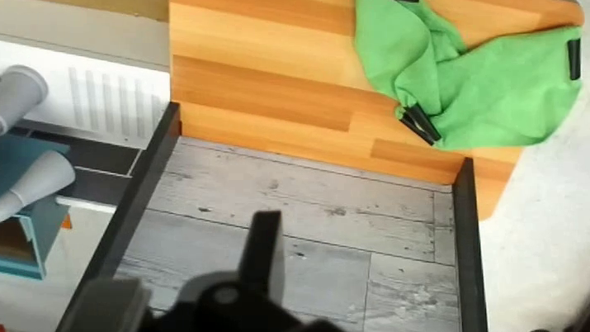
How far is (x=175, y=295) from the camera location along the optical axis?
0.547 m

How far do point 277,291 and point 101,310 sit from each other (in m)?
0.040

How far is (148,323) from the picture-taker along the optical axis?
0.359 feet

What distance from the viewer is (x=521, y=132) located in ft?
1.976

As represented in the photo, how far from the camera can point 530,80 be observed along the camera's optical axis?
1.878 ft

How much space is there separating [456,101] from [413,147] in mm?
88

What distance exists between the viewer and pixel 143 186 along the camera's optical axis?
599 millimetres

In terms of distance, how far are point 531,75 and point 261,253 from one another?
0.510 meters

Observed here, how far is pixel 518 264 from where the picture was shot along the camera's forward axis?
1.572m

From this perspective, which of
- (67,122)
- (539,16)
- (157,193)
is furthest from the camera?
(67,122)

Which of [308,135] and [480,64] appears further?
[308,135]

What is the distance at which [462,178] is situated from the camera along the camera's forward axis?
0.669 m

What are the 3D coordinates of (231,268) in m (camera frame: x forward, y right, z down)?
(0.578, -0.059, 0.097)

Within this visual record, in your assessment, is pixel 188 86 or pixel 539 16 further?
pixel 188 86

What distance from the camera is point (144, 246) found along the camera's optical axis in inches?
22.88

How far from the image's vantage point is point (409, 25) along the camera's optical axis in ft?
1.853

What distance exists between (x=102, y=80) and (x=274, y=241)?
59.2cm

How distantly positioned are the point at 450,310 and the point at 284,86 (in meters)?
0.286

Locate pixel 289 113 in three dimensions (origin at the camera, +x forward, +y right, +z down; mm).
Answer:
(673, -6, -58)

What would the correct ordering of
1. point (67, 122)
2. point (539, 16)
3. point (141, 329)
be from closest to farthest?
1. point (141, 329)
2. point (539, 16)
3. point (67, 122)

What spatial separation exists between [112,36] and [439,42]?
359 mm

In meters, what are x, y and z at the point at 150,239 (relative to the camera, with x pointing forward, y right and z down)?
(0.589, -0.136, 0.069)

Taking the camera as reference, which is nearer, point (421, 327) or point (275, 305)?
point (275, 305)
